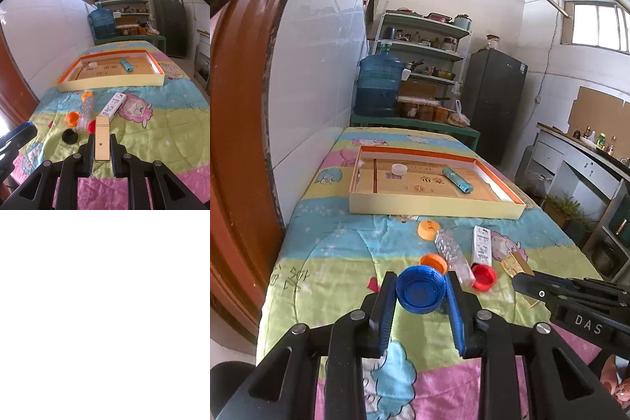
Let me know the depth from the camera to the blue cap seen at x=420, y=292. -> 11.5 cm
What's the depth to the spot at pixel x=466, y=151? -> 70.2 cm
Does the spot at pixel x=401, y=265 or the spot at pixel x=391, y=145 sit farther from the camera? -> The spot at pixel x=391, y=145
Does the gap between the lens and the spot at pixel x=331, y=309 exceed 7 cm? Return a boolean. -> True
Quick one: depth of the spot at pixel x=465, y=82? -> 198.3 cm
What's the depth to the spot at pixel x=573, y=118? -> 137.1 cm
